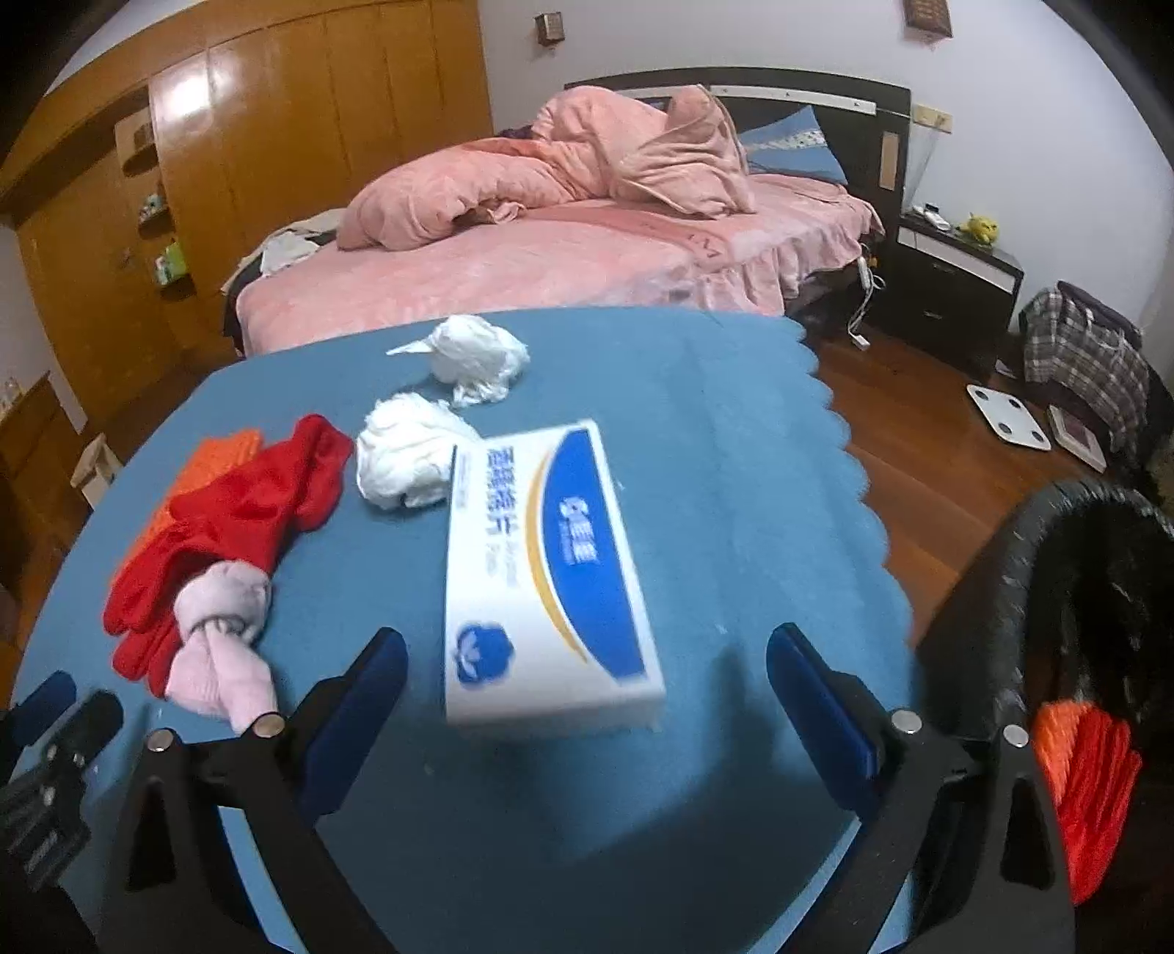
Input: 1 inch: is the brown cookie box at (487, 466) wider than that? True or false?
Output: I can't spot any brown cookie box.
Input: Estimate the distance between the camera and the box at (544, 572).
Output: Depth: 4.8 inches.
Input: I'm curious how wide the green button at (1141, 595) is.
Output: This image doesn't seem to have a green button in it.
